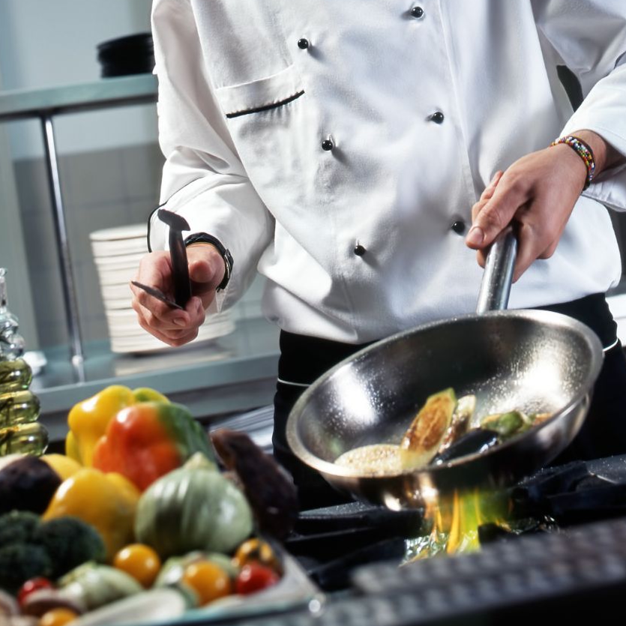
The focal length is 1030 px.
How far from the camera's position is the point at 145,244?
237 centimetres

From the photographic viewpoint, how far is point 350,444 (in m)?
0.92

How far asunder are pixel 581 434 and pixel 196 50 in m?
0.74

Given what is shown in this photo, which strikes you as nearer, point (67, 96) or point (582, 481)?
point (582, 481)

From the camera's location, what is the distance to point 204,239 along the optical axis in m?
1.24

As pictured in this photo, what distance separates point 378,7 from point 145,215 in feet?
7.38

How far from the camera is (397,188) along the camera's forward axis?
123 cm

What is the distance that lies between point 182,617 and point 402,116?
33.6 inches

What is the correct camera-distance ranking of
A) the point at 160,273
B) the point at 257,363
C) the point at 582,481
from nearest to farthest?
the point at 582,481 < the point at 160,273 < the point at 257,363

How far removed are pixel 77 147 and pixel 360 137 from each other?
229cm

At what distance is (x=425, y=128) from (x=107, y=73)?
1438 mm

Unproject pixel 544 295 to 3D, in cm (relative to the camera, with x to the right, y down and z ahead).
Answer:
(27, -2, 120)

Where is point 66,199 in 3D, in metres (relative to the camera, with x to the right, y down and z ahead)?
(-0.81, -0.37, 3.37)

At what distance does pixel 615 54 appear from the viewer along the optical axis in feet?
3.86

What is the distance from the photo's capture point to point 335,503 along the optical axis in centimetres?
126

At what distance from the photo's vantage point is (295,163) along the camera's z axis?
4.30ft

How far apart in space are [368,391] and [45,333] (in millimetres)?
2623

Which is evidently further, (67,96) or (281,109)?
(67,96)

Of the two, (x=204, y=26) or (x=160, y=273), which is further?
(x=204, y=26)

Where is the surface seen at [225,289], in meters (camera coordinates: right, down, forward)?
(-0.11, -0.03, 1.30)

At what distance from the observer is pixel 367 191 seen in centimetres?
125

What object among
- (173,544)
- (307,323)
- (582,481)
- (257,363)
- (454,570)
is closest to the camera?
(454,570)

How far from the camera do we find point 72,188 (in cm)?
336
